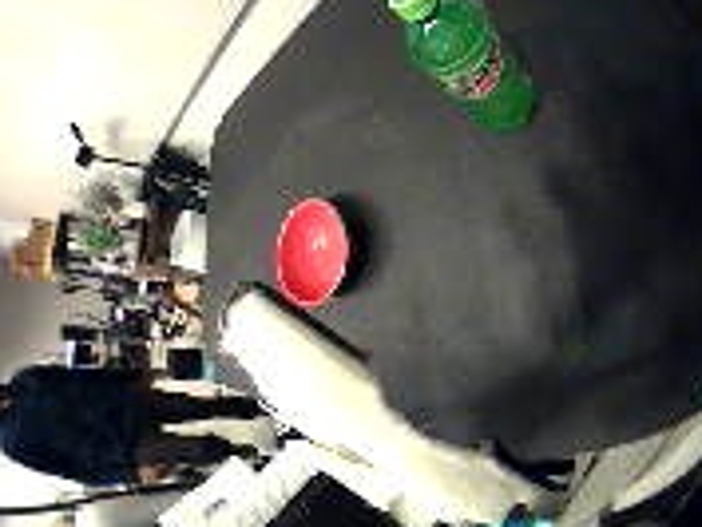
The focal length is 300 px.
Of the point at [73, 5] and the point at [220, 140], the shallower in depth is the point at [73, 5].
The nearer to the camera, of the point at [386, 5] and the point at [275, 29], is the point at [386, 5].
Relative to the camera, the point at [49, 33] sits at a depth of 39.9 cm.
The range from the camera to the point at [113, 17] is 45.2 cm.
From the viewpoint of this photo, the point at [422, 172] is 41.5 cm away.
A straight line from the point at [422, 172] to the point at [73, 5] would be 95.5 cm long.
